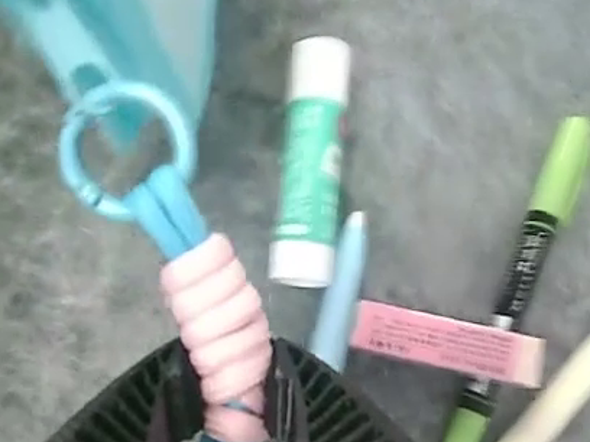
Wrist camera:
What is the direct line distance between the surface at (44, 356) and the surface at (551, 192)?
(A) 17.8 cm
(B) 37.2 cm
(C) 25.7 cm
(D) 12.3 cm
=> (A) 17.8 cm
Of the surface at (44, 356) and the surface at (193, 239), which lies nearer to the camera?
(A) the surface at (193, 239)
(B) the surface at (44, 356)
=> (A) the surface at (193, 239)
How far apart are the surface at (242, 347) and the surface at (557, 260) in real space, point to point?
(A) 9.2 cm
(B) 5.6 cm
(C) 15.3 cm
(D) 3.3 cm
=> (C) 15.3 cm
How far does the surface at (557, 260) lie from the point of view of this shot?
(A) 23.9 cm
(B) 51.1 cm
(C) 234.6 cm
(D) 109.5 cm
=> (A) 23.9 cm
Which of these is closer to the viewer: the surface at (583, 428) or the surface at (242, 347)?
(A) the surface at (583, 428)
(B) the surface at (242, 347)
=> (B) the surface at (242, 347)
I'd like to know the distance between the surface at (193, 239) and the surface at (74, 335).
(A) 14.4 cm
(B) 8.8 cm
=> (B) 8.8 cm
